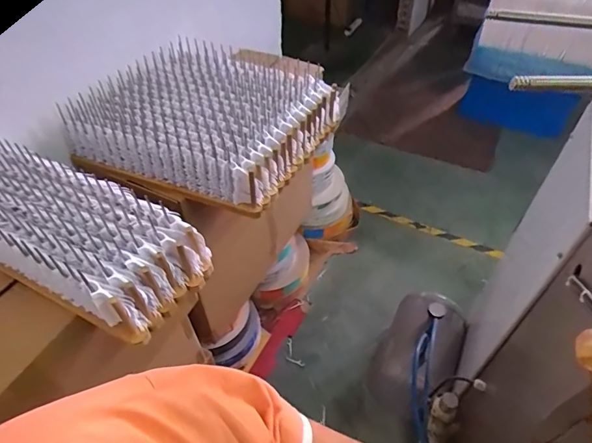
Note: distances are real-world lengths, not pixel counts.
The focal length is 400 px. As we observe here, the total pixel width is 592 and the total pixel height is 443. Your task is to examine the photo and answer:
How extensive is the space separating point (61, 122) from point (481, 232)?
1.813 meters

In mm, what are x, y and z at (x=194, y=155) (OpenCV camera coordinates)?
(-198, -129, 780)

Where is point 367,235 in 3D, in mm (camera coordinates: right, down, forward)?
(336, 65, 1863)

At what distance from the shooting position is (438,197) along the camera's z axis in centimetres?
193.2

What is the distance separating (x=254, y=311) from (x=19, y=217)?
2.831 feet

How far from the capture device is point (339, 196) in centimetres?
171.9

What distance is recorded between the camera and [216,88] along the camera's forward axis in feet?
2.996

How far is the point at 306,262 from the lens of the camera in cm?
163.2

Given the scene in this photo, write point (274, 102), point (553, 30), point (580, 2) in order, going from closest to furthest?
point (580, 2)
point (553, 30)
point (274, 102)

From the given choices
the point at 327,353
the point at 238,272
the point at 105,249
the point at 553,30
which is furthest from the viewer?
the point at 327,353

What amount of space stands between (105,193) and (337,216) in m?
1.182

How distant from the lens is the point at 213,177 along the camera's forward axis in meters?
0.778

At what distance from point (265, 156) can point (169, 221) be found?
23.3cm

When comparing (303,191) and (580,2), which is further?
(303,191)

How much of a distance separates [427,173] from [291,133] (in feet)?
4.028

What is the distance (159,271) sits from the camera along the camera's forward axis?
593 mm

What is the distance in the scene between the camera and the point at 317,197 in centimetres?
167.0

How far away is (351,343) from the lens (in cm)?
146.1

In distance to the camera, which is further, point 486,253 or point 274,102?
point 486,253

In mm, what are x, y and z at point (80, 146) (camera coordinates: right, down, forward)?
(-477, -166, 881)

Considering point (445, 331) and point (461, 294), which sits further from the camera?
point (461, 294)

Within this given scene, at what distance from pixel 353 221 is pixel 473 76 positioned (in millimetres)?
1291

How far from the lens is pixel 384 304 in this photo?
1.488 m
